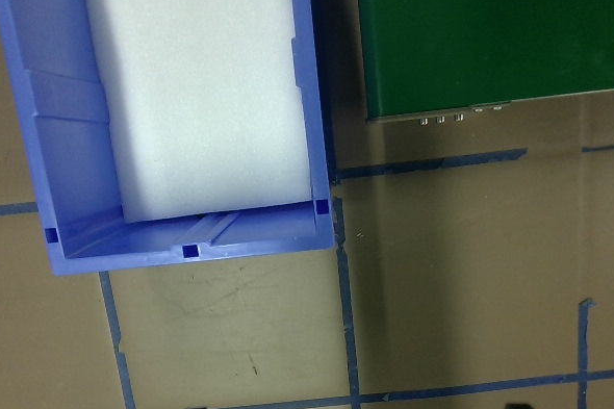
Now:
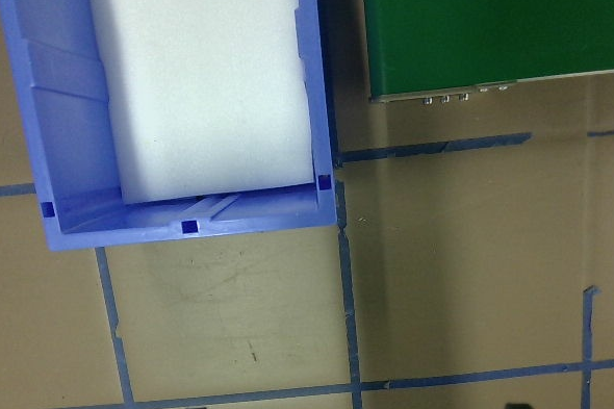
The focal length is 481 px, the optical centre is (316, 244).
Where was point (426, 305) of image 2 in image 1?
[424, 318]
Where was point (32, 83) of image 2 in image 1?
[35, 112]
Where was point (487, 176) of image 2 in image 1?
[483, 192]
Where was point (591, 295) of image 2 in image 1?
[587, 307]
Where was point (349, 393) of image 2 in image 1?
[348, 406]
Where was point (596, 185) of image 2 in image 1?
[591, 200]
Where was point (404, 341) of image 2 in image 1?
[403, 354]
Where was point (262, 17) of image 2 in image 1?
[260, 39]
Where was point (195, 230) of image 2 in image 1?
[195, 254]
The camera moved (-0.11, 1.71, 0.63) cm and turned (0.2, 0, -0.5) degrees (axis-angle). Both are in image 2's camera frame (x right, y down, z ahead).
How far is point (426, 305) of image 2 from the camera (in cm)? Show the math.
Same point in image 1: (424, 318)
Lens distortion: small
Corrected for the turn = (424, 318) rotated by (-0.2, 0, 0.5) degrees = (423, 321)
Disparity in y = 321 - 305 = 16 px
Pixels from centre = 321 - 244 = 77 px
Depth = (focal length * move down - pixels from centre * move ahead) / disparity = (481 * 1.71 - 77 * 0.63) / 16 = (822.51 - 48.51) / 16 = 774 / 16 = 48.4 cm
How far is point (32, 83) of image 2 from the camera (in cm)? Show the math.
Same point in image 1: (35, 112)
Lens distortion: small
Corrected for the turn = (35, 112) rotated by (-0.2, 0, 0.5) degrees = (36, 111)
Disparity in y = 111 - 83 = 28 px
Pixels from centre = 111 - 244 = -133 px
Depth = (focal length * move down - pixels from centre * move ahead) / disparity = (481 * 1.71 - (-133) * 0.63) / 28 = (822.51 - (-83.79)) / 28 = 906.3 / 28 = 32.4 cm
